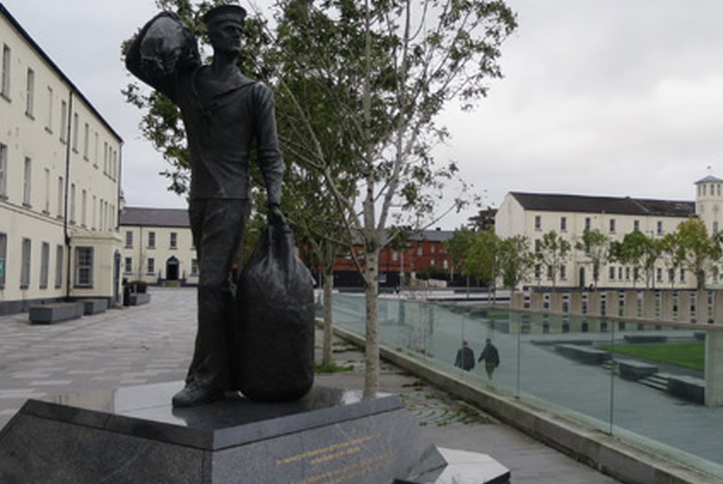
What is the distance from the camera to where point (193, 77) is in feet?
16.3

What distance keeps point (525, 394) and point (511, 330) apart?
0.98 metres

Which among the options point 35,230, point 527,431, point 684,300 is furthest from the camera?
point 684,300

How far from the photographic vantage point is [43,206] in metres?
31.8

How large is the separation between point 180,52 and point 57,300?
32.3 meters

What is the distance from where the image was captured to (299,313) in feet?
15.1

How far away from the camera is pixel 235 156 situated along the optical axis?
486cm

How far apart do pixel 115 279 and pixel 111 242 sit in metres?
3.24

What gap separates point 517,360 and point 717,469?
4.35m

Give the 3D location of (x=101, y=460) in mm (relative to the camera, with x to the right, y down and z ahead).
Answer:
(-1469, 1245, 3950)

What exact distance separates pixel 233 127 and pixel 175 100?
19.9 inches

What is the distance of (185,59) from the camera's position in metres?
4.90

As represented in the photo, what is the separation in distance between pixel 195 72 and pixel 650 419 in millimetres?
5186

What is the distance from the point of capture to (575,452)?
714cm

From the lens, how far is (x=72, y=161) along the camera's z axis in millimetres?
36564

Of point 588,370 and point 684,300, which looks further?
point 684,300

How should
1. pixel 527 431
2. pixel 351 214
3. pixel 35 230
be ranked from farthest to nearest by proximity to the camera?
1. pixel 35 230
2. pixel 351 214
3. pixel 527 431

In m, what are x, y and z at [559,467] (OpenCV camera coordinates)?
(2.03, 2.31, 6.78)

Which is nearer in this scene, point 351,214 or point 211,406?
point 211,406

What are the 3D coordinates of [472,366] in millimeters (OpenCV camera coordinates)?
(1889, 2119, 11401)

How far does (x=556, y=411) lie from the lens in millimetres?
8470

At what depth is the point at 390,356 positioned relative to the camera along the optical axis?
1631 centimetres
